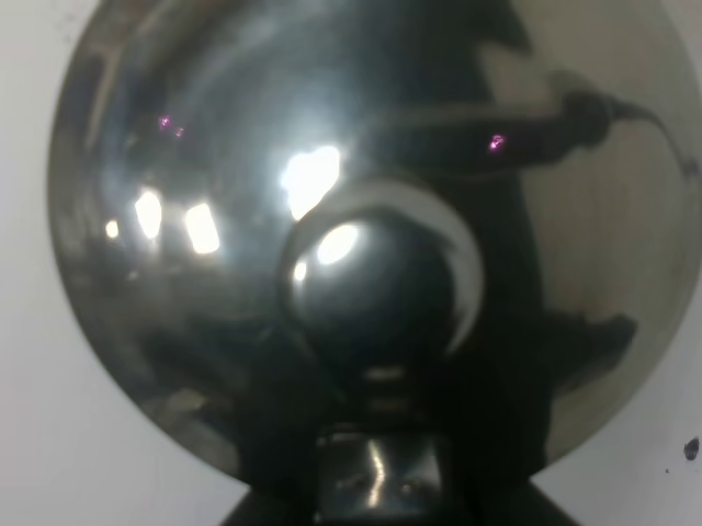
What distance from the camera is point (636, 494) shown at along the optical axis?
0.991 feet

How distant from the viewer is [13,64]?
191 mm

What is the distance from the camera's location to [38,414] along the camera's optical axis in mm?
223

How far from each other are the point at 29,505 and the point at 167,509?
46 millimetres

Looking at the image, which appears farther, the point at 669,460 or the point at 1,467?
the point at 669,460

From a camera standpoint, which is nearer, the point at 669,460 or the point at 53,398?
the point at 53,398

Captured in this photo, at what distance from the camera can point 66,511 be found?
23.5cm

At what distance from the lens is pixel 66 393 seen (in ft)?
0.732

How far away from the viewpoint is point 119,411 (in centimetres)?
22.9

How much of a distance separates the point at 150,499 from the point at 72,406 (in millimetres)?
46

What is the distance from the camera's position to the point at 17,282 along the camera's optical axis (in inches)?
8.21

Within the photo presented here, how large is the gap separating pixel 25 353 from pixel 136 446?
0.049 meters

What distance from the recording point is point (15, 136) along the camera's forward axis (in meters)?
0.196

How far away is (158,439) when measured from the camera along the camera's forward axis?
236 mm

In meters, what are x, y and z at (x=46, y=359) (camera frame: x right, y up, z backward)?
(-0.099, -0.031, -0.218)

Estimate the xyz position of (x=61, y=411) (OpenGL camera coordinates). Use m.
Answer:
(-0.097, -0.049, -0.224)

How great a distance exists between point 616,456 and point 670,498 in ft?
0.138

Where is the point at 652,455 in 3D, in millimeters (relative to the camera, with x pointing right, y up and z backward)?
(131, -84, -297)

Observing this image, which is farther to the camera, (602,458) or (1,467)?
(602,458)

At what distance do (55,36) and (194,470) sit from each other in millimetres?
150

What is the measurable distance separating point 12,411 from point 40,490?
32 mm
